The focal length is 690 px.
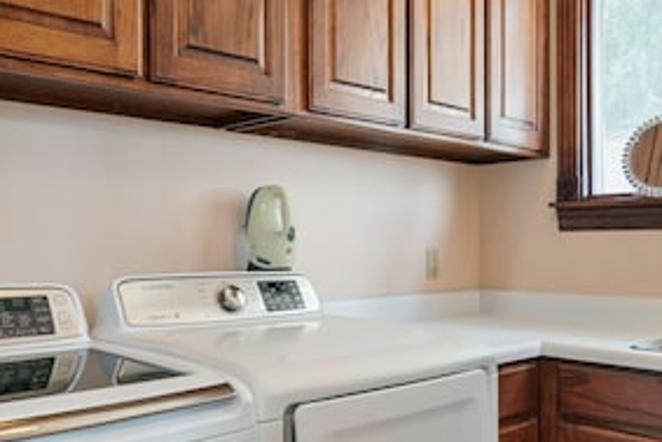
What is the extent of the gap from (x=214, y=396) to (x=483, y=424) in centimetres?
63

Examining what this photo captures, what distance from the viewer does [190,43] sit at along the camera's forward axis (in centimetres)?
146

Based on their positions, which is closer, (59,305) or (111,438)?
(111,438)

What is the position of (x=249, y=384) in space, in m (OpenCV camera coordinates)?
(-0.12, 0.25, 1.04)

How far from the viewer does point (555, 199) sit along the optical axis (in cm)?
246

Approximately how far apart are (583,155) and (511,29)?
1.64ft

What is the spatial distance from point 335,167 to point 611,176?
38.5 inches

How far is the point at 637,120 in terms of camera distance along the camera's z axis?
237 cm

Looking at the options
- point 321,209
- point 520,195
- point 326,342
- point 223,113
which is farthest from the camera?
point 520,195

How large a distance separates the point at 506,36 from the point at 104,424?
1.87 m

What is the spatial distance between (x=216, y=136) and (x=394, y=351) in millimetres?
868

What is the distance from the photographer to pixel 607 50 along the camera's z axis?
243 cm

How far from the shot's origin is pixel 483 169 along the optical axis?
2674 millimetres

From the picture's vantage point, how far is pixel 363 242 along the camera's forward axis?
7.29 ft

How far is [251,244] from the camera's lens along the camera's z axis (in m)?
1.82

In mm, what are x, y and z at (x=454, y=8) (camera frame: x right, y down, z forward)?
(369, -638, 2092)

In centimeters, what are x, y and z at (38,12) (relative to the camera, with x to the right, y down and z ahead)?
(-54, -38, 126)

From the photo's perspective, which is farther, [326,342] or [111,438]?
[326,342]

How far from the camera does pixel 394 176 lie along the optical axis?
7.67 ft

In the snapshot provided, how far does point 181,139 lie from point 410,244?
0.94m

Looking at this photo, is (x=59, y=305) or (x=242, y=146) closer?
(x=59, y=305)

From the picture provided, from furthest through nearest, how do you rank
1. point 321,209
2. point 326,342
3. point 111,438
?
point 321,209
point 326,342
point 111,438

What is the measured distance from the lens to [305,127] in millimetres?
1909
